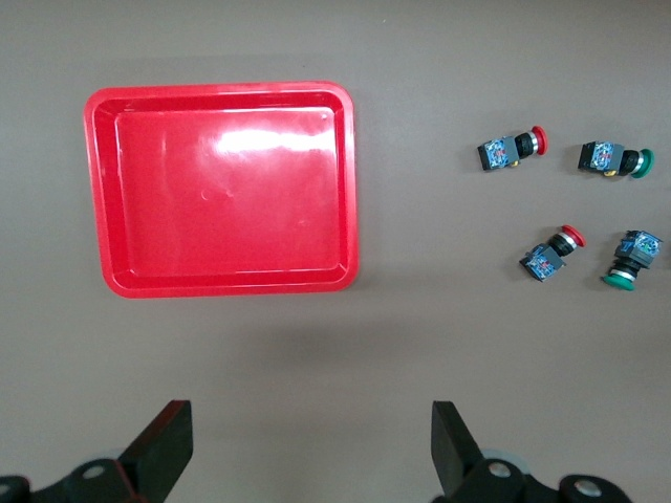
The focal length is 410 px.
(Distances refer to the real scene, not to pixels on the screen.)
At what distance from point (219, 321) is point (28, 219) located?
28.6 centimetres

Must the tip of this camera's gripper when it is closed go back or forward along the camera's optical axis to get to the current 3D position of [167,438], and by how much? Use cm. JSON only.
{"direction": "back", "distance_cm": 3.5}

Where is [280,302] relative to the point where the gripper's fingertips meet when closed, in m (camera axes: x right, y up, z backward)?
(-0.070, -0.001, -0.397)

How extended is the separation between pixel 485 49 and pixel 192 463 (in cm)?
70.6

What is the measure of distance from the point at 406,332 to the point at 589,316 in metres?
0.264

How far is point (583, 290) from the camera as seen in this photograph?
1.867 feet

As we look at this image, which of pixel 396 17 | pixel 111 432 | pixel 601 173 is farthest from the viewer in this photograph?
pixel 111 432

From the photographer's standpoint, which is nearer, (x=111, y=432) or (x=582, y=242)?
(x=582, y=242)

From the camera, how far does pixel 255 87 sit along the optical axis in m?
0.493

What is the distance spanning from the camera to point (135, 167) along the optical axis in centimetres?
53.0

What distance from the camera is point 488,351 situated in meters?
0.579

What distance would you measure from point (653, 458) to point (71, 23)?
3.315 ft

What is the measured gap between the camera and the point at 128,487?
0.096m

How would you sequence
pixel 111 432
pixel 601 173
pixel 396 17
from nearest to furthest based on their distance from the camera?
pixel 396 17 → pixel 601 173 → pixel 111 432

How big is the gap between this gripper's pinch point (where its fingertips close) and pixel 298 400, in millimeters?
448

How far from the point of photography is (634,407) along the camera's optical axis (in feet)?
1.961

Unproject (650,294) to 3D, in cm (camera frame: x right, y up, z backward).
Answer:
(44.3, -5.5, -57.2)

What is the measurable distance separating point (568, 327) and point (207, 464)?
0.564m

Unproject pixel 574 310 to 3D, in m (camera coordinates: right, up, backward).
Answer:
(0.334, -0.078, -0.573)

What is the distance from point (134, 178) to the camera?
53.2 centimetres

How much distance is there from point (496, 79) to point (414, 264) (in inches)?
10.38

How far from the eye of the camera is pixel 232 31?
50.7 cm

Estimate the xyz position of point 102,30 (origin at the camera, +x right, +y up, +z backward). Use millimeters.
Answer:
(-296, 282, -504)

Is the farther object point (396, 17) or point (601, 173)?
point (601, 173)

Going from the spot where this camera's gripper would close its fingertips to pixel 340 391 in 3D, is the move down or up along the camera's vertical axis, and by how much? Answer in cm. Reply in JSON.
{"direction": "down", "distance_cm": 13.2}

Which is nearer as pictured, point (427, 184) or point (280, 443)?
point (427, 184)

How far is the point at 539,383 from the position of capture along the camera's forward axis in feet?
1.930
